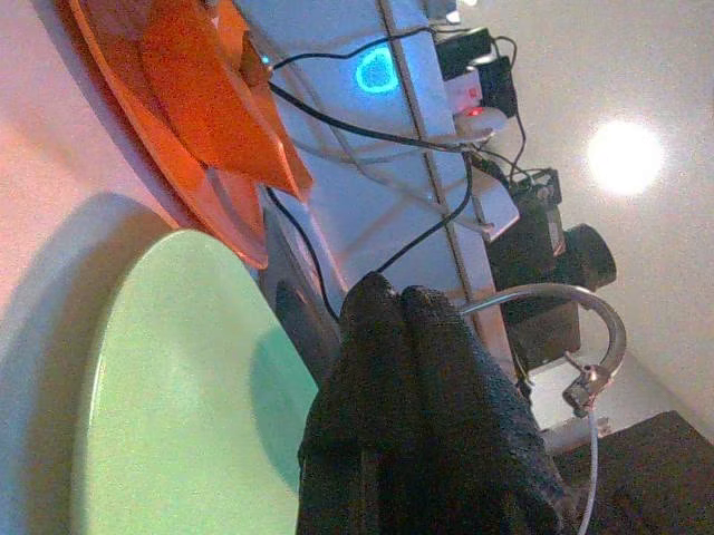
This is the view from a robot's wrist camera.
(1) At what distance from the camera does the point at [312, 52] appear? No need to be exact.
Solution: About 469 millimeters
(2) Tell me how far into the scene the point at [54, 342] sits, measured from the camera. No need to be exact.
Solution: About 120 millimeters
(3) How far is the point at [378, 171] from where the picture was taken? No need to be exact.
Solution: About 557 millimeters
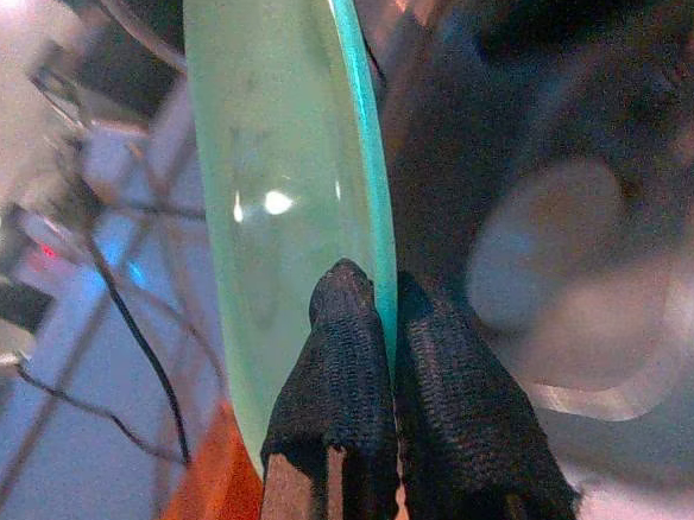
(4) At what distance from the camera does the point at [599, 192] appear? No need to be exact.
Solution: About 477 millimeters
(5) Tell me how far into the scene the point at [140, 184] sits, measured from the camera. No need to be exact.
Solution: About 505 millimeters
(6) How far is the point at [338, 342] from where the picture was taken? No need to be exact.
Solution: About 72 millimeters
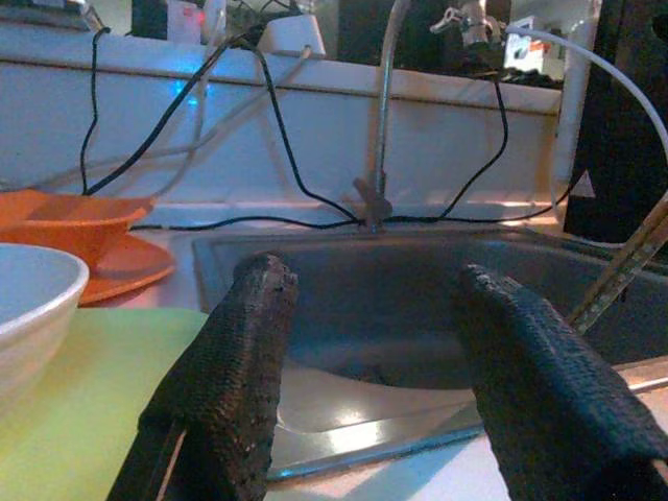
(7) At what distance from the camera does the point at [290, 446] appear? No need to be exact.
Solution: About 170 millimeters
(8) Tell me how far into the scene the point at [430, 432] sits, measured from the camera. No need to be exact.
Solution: About 185 millimeters
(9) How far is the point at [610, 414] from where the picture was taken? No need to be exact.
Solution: About 57 millimeters
